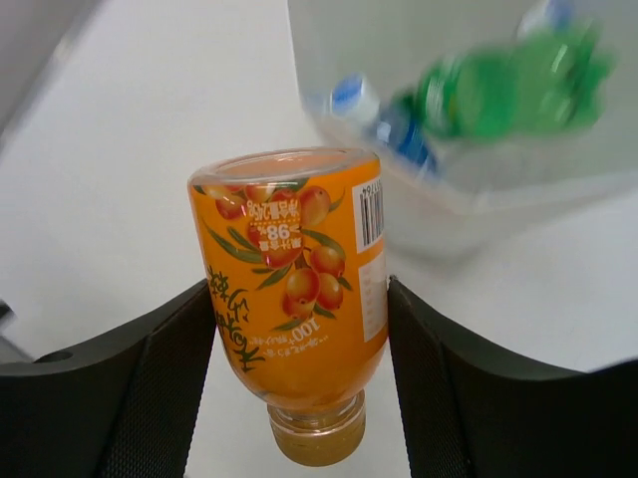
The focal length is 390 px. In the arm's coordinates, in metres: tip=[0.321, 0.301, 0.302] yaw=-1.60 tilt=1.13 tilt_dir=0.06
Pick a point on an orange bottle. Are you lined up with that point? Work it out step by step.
Orange bottle: at (289, 221)
Going straight down, the gripper lands at: (302, 288)
Offset right in the picture: about 0.008 m (as if seen from straight overhead; perspective puts the point's pixel left of the landing spot)
Offset up in the picture: about 0.011 m
Picture right, in the arm's axes = (cos(yaw), sin(yaw)) = (cos(-1.60), sin(-1.60)) = (-0.029, -1.000)
Picture up, in the arm's axes = (-sin(yaw), cos(yaw)) = (1.000, -0.029)
Move = offset right * picture right + offset up * picture up = 0.008 * (-0.029, -1.000) + 0.011 * (1.000, -0.029) = (0.011, -0.008) m
Target = tip + move = (0.321, 0.301) + (0.011, -0.008) = (0.332, 0.293) m
Length of the move = sqrt(0.011^2 + (-0.008)^2) = 0.014 m
Lined up (within 0.02 m)? 0.014 < 0.02, so yes
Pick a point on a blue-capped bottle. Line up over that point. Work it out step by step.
Blue-capped bottle: at (395, 119)
Going straight down, the gripper lands at: (302, 288)
Offset right in the picture: about 0.041 m
Offset up in the picture: about 0.140 m
Picture right, in the arm's axes = (cos(yaw), sin(yaw)) = (cos(-1.60), sin(-1.60)) = (-0.029, -1.000)
Picture up, in the arm's axes = (-sin(yaw), cos(yaw)) = (1.000, -0.029)
Move = offset right * picture right + offset up * picture up = 0.041 * (-0.029, -1.000) + 0.140 * (1.000, -0.029) = (0.139, -0.045) m
Target = tip + move = (0.321, 0.301) + (0.139, -0.045) = (0.460, 0.256) m
Length of the move = sqrt(0.139^2 + (-0.045)^2) = 0.146 m
Lined up before the move (within 0.02 m)? 0.146 >= 0.02, so no
